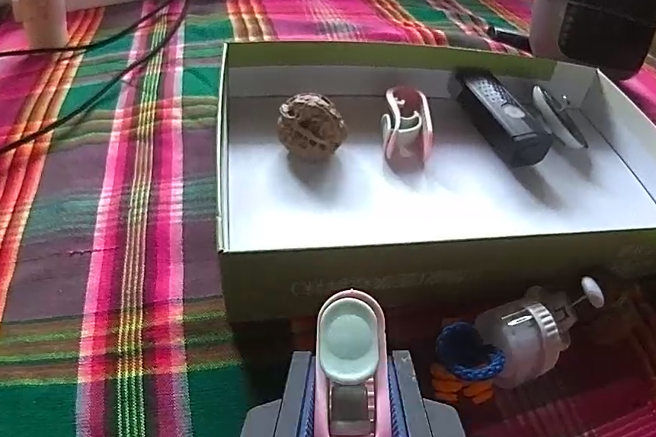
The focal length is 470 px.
Jaw opening for the walnut? No need to be exact.
approx. 1 inch
At what distance from the camera does the pink clip at (407,125) appear? No need to be exact.
approx. 9 inches
Need depth of the walnut from the camera. No need to be exact.
approx. 8 inches
